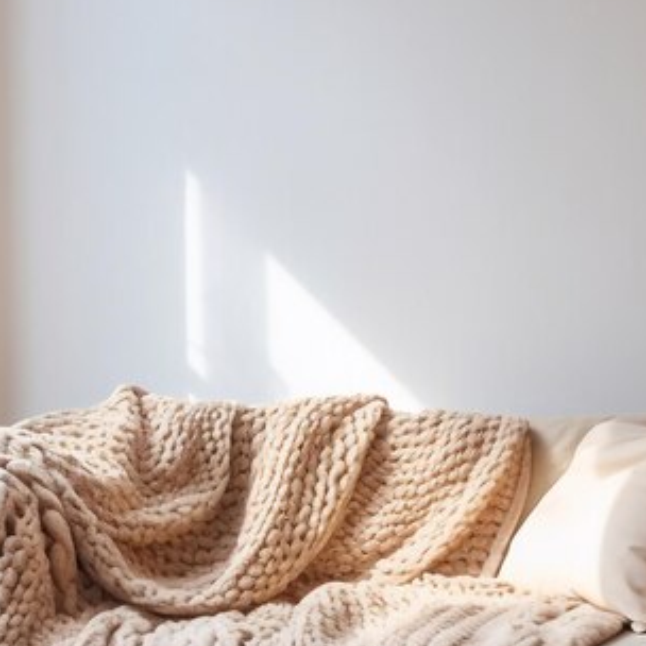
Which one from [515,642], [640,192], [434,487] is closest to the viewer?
[515,642]

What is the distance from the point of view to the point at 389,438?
123 inches

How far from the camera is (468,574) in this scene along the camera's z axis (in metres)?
3.00

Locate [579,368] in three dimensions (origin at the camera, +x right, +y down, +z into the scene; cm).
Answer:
(60, 11, 371)

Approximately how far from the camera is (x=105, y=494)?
2.82 m

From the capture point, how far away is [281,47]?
384 centimetres

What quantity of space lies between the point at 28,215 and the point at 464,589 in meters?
1.62

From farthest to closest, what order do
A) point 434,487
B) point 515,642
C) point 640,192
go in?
point 640,192 > point 434,487 > point 515,642

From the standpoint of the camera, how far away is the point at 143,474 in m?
3.01

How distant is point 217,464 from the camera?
121 inches

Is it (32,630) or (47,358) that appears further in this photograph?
(47,358)

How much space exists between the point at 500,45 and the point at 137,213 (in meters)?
0.96

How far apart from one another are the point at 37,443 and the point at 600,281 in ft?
4.92

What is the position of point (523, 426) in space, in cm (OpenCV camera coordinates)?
(40, 20, 314)

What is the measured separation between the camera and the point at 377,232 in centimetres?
379

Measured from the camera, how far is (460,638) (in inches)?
96.1

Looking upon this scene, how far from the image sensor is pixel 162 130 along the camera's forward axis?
389 cm

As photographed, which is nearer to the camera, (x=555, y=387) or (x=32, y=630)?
(x=32, y=630)

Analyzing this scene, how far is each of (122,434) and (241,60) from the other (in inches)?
46.6

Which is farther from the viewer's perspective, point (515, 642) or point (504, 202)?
point (504, 202)

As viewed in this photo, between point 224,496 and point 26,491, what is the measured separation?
22.5 inches

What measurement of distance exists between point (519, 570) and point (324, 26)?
4.99 ft

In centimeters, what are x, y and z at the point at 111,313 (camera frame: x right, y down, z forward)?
(-51, -2, 389)
